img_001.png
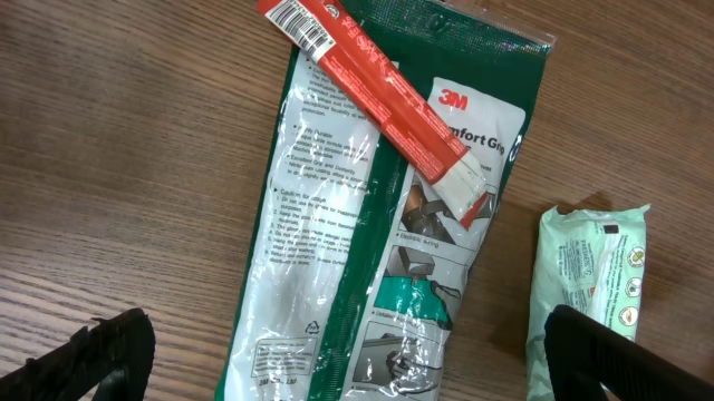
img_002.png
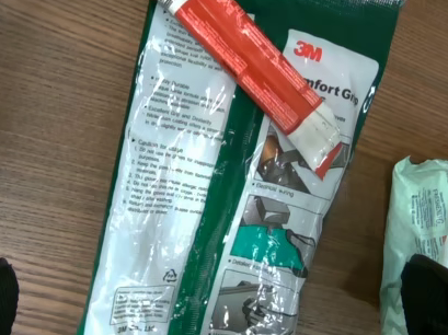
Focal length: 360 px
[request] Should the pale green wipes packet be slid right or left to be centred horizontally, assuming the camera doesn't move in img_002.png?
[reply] Left
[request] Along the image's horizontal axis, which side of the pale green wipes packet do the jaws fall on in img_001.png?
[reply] Left
